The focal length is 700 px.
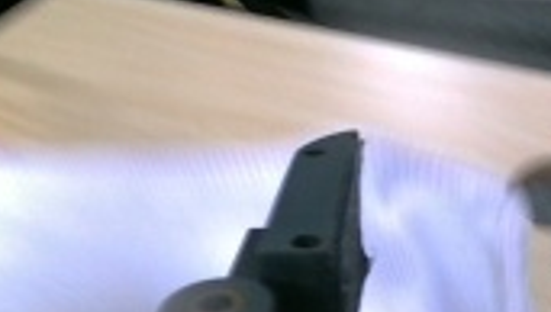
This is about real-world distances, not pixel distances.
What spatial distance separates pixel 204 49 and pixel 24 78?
157 millimetres

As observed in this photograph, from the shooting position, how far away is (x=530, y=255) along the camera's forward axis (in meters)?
0.316

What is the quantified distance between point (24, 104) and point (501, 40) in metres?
1.172

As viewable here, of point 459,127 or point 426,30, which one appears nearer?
point 459,127

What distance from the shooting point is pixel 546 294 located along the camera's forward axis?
298mm

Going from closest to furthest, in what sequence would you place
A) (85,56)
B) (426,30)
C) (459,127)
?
(459,127) < (85,56) < (426,30)

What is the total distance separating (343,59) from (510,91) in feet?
0.408

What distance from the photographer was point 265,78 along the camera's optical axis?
0.492 m

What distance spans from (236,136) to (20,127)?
0.605 ft

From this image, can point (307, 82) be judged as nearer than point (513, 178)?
No

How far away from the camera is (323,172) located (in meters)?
0.087

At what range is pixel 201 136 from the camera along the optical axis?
0.469 m

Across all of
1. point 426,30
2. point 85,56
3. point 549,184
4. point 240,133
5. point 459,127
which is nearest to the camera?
point 549,184

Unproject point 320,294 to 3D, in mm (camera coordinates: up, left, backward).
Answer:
(-14, -5, -71)

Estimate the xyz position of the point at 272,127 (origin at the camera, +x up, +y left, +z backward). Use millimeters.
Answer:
(19, 0, -452)

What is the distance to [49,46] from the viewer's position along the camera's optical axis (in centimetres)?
63.2

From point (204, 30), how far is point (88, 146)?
133 mm

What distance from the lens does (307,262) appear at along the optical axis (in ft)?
0.233

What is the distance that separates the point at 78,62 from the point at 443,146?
0.330 m

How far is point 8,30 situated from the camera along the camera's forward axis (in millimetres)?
679

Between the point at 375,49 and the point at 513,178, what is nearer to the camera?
the point at 513,178

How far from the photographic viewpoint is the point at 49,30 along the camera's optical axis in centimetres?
65.5

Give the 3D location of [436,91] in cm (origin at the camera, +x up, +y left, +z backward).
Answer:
(4.0, -10.0, -42.3)
